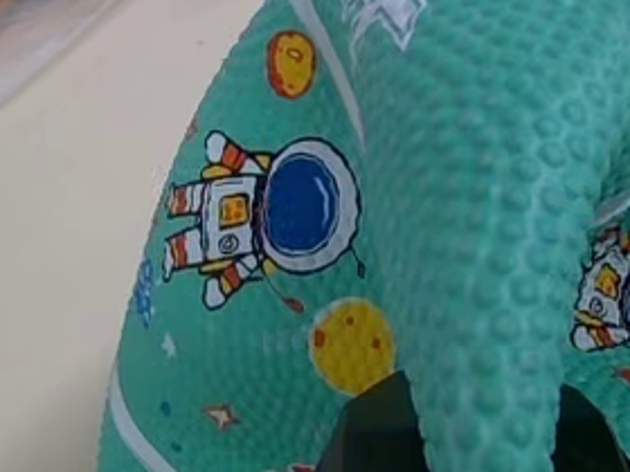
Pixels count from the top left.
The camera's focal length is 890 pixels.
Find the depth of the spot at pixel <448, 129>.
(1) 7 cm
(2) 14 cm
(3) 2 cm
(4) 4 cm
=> 1
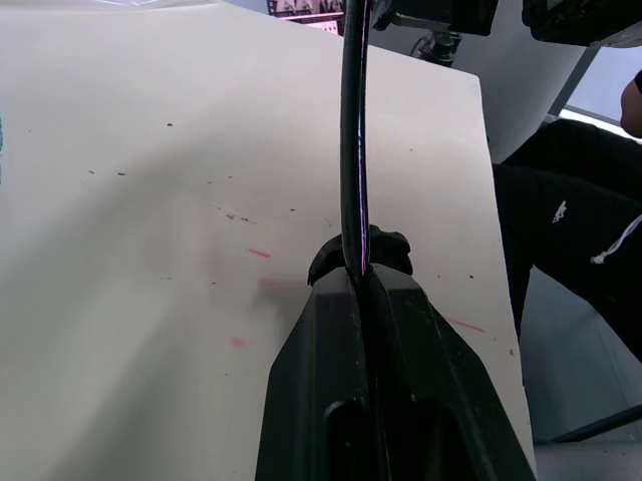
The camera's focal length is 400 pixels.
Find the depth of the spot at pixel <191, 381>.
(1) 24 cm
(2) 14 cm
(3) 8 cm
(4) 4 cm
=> 2
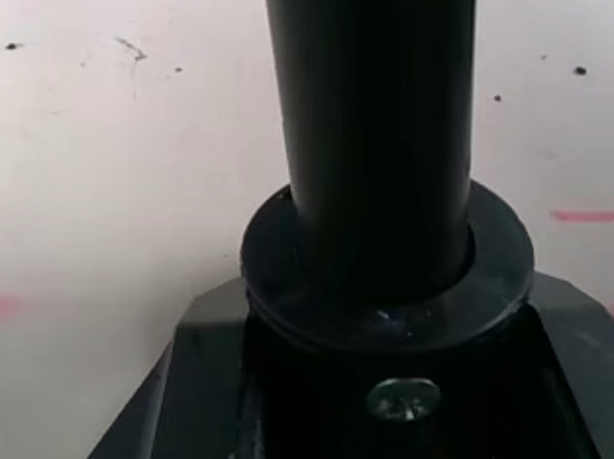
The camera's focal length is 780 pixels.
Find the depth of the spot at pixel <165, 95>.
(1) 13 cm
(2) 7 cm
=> 1
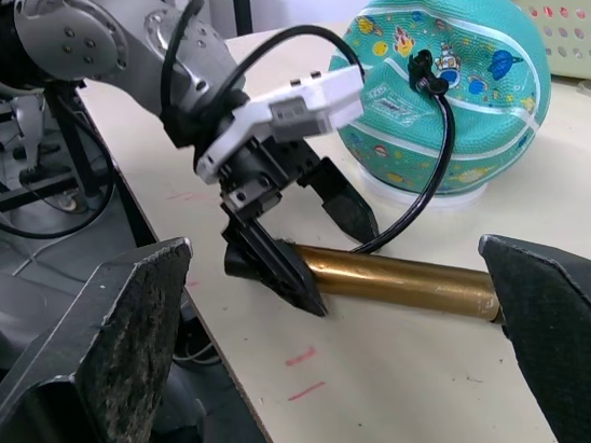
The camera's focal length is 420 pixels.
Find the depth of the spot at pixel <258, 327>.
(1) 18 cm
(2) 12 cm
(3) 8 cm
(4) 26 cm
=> 4
